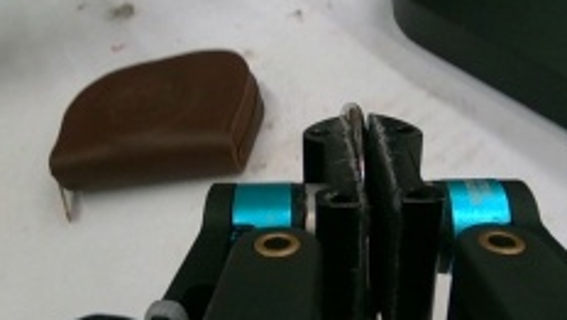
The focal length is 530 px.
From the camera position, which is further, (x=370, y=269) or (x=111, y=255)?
(x=111, y=255)

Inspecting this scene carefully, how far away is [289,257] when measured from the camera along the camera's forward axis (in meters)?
0.072

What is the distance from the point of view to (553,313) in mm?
58

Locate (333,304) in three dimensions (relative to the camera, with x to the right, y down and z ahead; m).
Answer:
(0.008, 0.024, 0.088)

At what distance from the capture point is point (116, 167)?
27.4 centimetres

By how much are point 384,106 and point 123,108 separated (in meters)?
0.141

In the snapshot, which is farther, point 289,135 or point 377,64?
point 377,64

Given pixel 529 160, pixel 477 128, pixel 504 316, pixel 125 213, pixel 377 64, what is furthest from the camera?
pixel 377 64

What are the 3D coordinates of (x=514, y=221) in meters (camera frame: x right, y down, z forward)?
(0.038, 0.010, 0.085)

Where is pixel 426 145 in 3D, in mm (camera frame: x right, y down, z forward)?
(70, -7, 257)

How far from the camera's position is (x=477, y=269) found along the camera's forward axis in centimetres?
6.8

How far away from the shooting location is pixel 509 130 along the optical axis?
25.0cm

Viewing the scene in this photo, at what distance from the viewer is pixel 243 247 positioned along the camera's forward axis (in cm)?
7.5

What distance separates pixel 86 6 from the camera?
470 millimetres

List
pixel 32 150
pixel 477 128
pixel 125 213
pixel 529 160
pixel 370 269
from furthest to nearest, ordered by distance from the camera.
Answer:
pixel 32 150 → pixel 125 213 → pixel 477 128 → pixel 529 160 → pixel 370 269

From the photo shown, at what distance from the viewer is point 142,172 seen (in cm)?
27.5

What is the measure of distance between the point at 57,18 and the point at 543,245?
473 millimetres

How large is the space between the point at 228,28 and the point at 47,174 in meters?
0.157

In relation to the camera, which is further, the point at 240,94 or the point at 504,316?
the point at 240,94

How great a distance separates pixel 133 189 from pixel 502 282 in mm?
250

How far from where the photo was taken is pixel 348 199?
0.088 metres

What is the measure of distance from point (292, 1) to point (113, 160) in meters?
0.186

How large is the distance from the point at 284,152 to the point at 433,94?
3.37 inches
